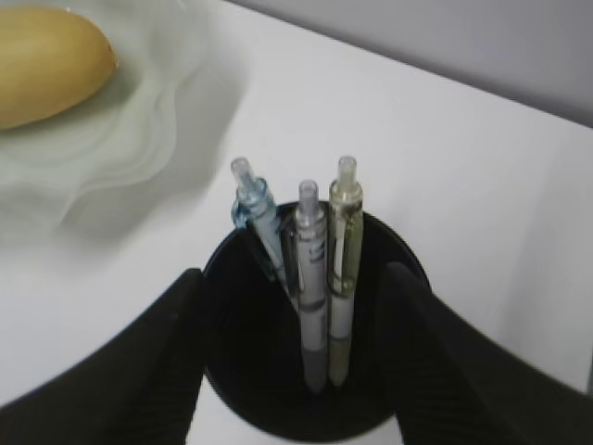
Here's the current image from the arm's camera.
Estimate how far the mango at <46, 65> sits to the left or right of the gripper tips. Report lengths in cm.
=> Roughly 13.1 centimeters to the left for the mango at <46, 65>.
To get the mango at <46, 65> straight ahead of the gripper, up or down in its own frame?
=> To aim directly at the mango at <46, 65>, the end effector must shift, in its own frame, up.
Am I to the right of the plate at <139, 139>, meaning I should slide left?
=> yes
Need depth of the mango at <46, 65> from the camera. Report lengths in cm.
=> Depth: 24.8 centimeters.
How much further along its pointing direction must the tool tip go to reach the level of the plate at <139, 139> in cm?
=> About 17.1 centimeters, forward only.
